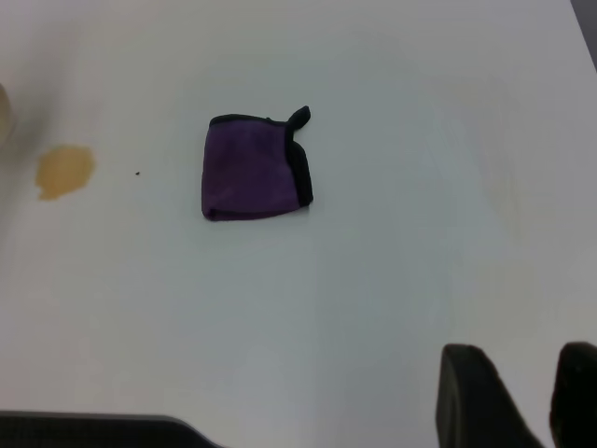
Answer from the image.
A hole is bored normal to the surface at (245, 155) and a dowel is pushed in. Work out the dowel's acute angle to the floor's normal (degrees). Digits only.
1
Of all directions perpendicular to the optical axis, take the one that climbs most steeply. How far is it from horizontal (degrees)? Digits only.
33
